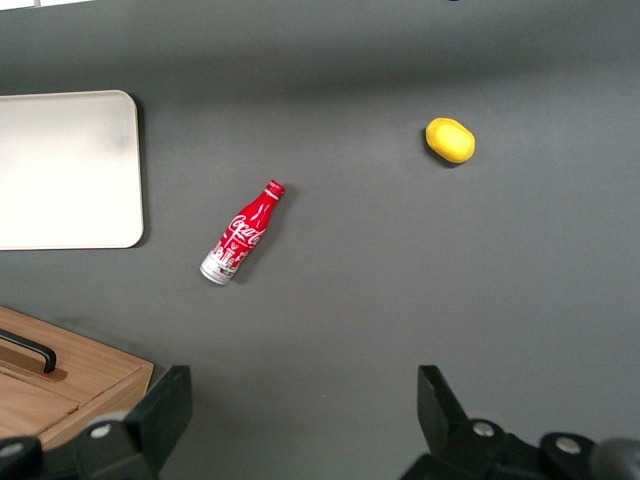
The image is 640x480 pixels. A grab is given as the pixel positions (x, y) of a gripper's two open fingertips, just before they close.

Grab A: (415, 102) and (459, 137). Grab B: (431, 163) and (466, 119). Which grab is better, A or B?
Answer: B

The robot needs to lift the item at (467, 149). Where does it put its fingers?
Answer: [[434, 160], [463, 122]]

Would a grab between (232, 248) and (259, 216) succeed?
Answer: No

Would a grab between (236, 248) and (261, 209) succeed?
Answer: No

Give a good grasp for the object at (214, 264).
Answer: [[228, 219], [263, 245]]

